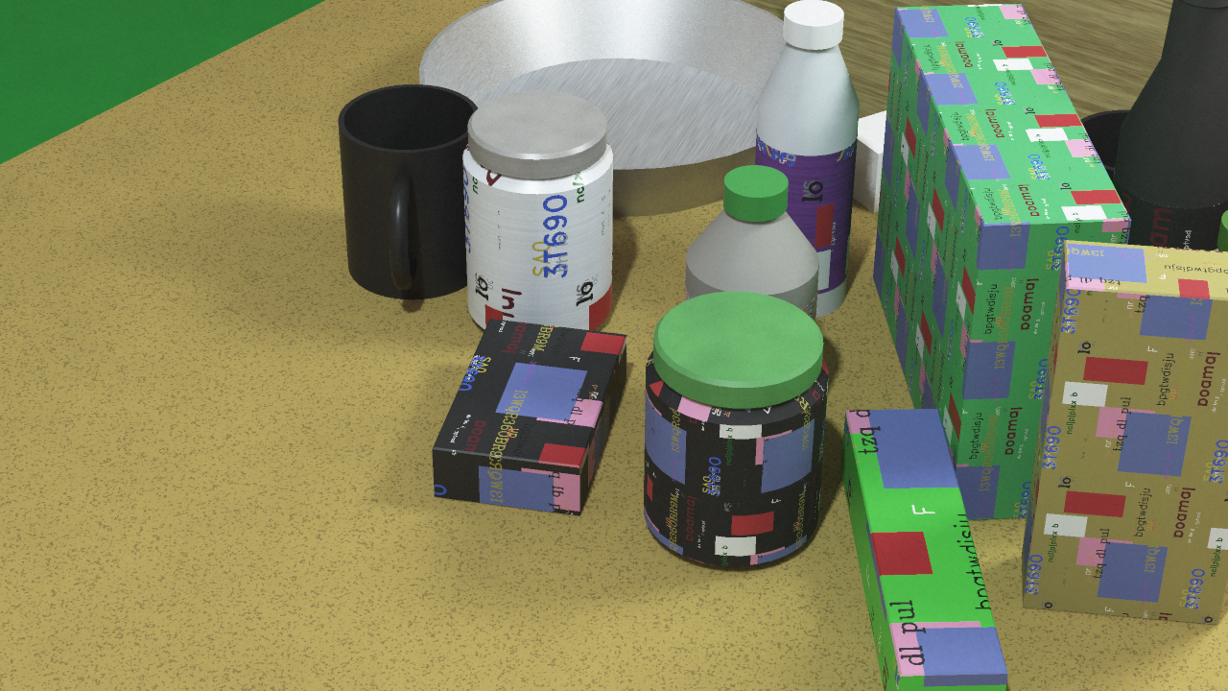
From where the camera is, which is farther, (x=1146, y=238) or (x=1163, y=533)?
(x=1146, y=238)

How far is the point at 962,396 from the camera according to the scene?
41.66 inches

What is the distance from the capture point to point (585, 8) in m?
1.474

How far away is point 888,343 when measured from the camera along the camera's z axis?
122.0cm

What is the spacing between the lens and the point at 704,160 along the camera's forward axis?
1288 mm

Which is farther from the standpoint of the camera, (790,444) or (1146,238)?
(1146,238)

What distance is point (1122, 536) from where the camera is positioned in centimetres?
101.5

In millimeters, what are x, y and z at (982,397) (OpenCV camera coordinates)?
(168, 24, 1056)

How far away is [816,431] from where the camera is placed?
104.2cm

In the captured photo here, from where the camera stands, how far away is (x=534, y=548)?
107.9 cm

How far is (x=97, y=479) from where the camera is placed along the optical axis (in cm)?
112.0

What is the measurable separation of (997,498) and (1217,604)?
0.115 m

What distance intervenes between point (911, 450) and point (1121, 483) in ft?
0.373

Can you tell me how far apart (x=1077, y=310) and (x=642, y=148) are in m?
0.475

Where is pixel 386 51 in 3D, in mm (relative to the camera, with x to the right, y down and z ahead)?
(-147, -190, 1493)

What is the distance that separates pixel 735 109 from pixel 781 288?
362 mm

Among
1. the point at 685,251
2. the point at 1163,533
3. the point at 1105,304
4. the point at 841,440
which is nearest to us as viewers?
the point at 1105,304
